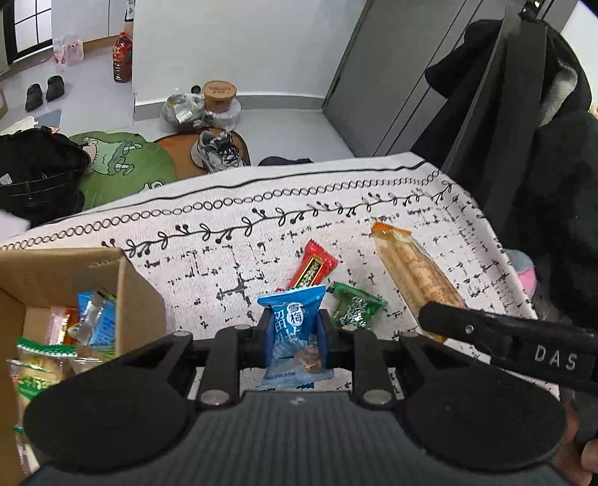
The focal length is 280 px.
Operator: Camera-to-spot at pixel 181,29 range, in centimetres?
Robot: 73.3 cm.
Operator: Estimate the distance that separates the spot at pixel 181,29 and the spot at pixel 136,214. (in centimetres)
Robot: 97.6 cm.
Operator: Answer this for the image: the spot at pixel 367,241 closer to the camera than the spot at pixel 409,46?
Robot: Yes.
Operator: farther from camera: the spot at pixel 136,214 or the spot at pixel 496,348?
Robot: The spot at pixel 136,214.
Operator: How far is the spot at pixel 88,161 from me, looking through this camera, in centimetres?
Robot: 71.5 cm.
